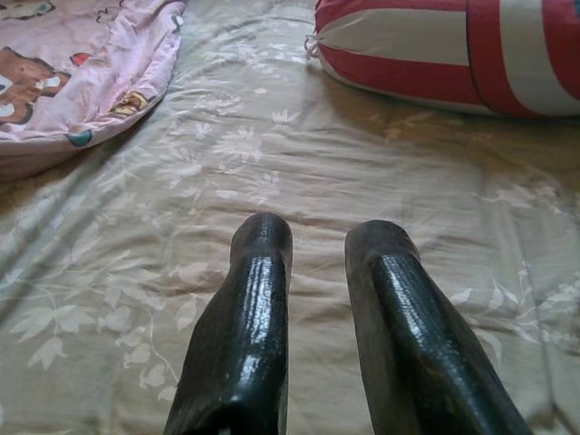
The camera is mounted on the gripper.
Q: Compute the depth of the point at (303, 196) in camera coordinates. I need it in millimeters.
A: The point at (303, 196) sits about 509mm away.
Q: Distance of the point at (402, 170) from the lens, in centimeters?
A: The point at (402, 170) sits about 56.0cm away.
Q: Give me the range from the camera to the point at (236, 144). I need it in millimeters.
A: It's roughly 575mm from the lens.
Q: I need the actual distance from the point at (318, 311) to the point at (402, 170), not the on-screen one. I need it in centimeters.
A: Looks like 27.9cm.
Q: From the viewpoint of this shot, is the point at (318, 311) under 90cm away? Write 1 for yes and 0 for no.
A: 1
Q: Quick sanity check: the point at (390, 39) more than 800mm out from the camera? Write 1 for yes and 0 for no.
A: 0
